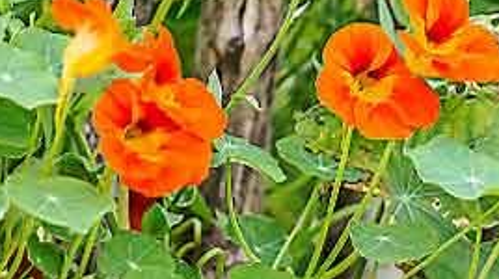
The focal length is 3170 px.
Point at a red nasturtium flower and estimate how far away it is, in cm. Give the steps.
Position in the image: (157, 121)
Edges: (148, 38), (166, 194)
Size in the image = √((166 - 148)² + (194 - 38)²) = 157 px
Real size ≈ 6.1 cm
Distance from the camera = focal length · real size / size in the image = 3170 · 6.1 / 157 = 123.2 cm
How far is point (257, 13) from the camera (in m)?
1.404
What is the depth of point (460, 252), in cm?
134.6
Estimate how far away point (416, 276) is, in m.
1.338
